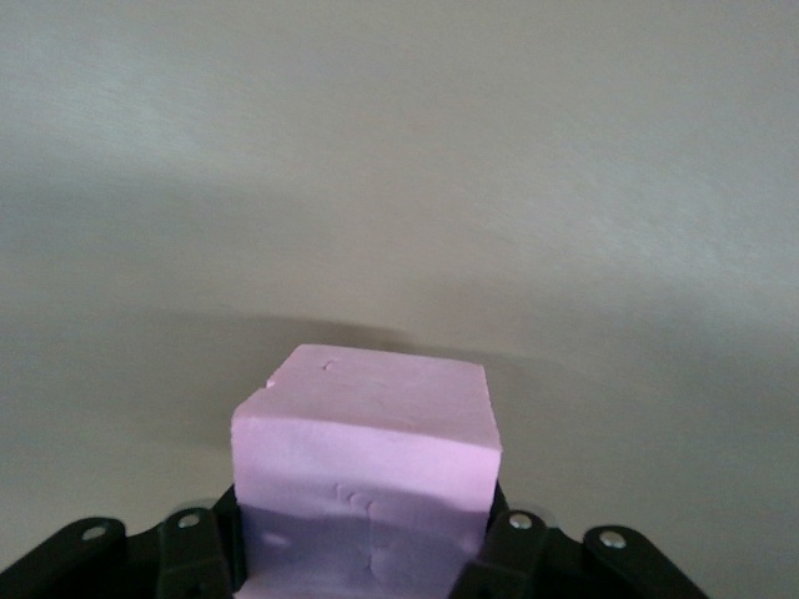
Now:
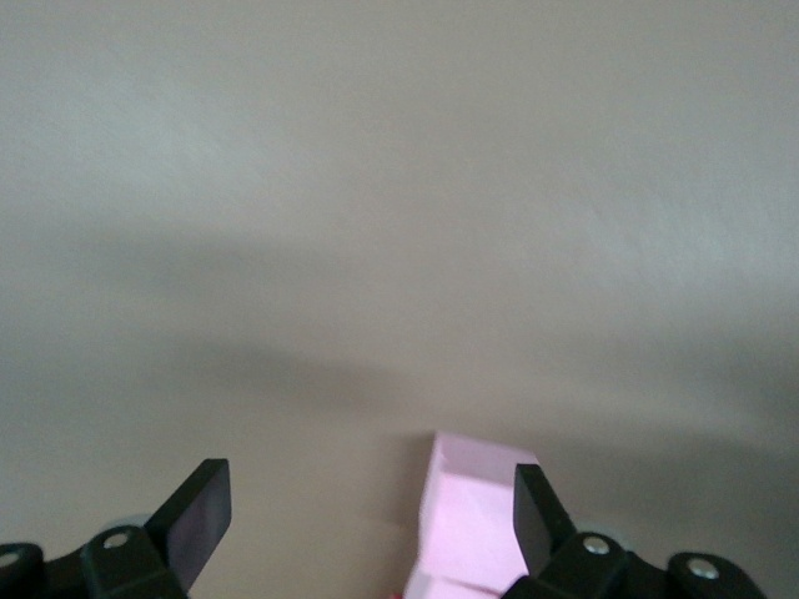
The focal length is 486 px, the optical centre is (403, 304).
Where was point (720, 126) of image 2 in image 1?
out of view
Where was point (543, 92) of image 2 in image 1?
[661, 93]
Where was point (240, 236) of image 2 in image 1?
[226, 277]
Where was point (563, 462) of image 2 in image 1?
hidden
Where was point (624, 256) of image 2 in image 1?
[745, 315]
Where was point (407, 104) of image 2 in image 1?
[473, 98]
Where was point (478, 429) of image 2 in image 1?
hidden
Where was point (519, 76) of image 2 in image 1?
[631, 68]
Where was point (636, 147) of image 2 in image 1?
[774, 174]
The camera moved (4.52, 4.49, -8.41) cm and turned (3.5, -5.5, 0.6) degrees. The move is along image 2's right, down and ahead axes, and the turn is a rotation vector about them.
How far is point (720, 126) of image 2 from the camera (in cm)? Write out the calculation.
Same point in image 1: out of view, so can't triangulate
Depth by eye ≈ 27.5 cm
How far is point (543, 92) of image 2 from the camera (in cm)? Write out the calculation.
Same point in image 1: (661, 93)
Lens distortion: small
Corrected for the turn = (661, 93) rotated by (-3.5, 5.5, -0.6) degrees = (714, 114)
Disparity in x = 714 − 543 = 171 px
Pixels from centre = 714 − 403 = 311 px
Depth = (focal length × move right − pixels from centre × move ahead) ÷ disparity = (486 × 4.52 − 311 × (-8.41)) ÷ 171 = (2196.72 − (-2615.51)) ÷ 171 = 4812.23 ÷ 171 = 28.1 cm
